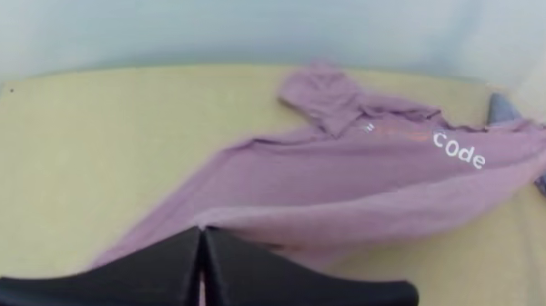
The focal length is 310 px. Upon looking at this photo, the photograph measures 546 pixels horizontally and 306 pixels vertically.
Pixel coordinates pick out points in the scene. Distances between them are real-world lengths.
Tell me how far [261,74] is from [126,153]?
252mm

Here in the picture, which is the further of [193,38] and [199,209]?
[193,38]

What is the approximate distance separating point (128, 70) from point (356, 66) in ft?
1.430

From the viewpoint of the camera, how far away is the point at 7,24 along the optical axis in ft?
1.069

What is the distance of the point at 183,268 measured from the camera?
0.061m

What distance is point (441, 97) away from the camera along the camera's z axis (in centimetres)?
59.2

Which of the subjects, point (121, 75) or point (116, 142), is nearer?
point (116, 142)

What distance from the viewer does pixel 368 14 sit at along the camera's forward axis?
20.22 inches

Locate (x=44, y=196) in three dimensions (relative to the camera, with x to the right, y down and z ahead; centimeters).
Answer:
(-29.2, 5.9, 32.4)

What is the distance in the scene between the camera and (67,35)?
390mm

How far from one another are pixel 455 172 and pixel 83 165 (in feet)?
1.908

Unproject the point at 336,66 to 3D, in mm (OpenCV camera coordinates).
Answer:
(129, -167, 594)

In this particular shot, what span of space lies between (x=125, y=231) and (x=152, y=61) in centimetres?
29.8

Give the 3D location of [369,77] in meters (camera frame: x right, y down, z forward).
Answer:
(0.187, -0.140, 0.567)

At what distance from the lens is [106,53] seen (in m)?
0.444

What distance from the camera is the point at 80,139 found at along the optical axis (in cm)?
37.9

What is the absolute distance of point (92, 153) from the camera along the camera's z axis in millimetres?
373

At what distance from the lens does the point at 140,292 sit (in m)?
0.043

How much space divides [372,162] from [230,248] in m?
0.414

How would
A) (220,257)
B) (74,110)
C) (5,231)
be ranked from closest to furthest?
(220,257), (5,231), (74,110)

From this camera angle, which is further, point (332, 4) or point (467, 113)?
point (467, 113)

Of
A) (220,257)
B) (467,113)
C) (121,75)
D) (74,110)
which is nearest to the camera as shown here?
(220,257)

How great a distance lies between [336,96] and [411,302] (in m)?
0.493
